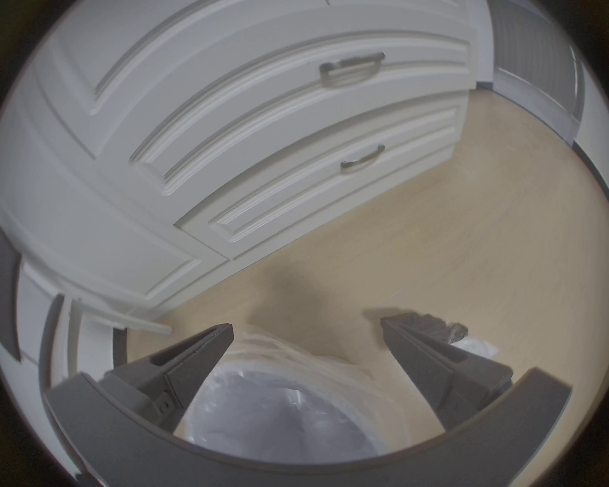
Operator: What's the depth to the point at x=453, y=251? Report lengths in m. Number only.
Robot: 0.306
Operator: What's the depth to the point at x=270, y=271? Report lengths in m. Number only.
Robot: 0.456
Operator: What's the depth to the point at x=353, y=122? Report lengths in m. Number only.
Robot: 0.245
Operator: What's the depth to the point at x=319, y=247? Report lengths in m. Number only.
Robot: 0.438
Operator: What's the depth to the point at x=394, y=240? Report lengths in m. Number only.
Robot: 0.374
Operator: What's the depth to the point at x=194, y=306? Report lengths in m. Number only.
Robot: 0.492
